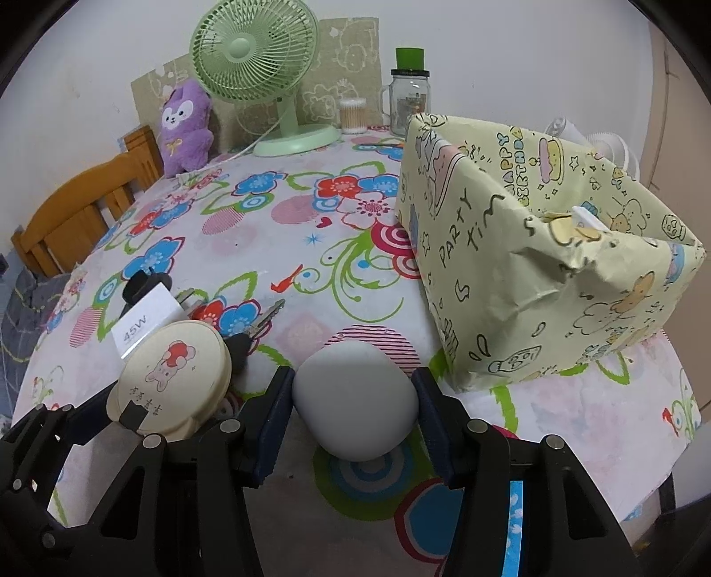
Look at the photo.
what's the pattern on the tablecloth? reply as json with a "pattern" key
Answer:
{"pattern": "colorful flowers and swirls"}
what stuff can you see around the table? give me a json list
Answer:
["fan", "plush toy", "glass jar", "paper-covered box", "tablecloth", "wooden chair", "round white object", "key"]
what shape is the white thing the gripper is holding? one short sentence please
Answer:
it's round.
does the cream case at 170,377 sit closer to the lens than the key at 262,324 does
Answer:
Yes
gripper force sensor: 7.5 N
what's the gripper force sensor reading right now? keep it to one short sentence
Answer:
the gripper force sensor reads 7.5 N.
